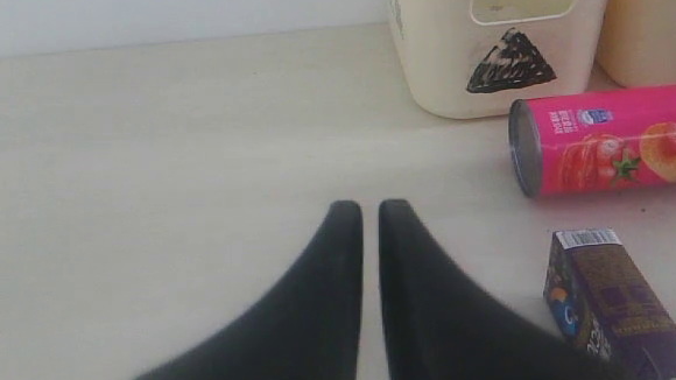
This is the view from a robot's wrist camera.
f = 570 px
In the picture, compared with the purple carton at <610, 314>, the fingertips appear higher.
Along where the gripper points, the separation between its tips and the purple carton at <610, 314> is 10.5 cm.
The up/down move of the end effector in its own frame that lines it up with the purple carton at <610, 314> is 10.2 cm down.
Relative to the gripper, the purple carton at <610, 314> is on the right.
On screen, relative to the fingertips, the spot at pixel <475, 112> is higher.
